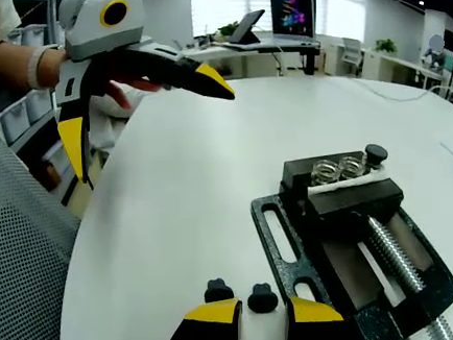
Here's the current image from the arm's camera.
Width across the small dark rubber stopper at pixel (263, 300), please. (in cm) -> About 1.7 centimeters across.
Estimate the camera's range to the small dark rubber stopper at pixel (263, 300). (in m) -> 0.121 meters.
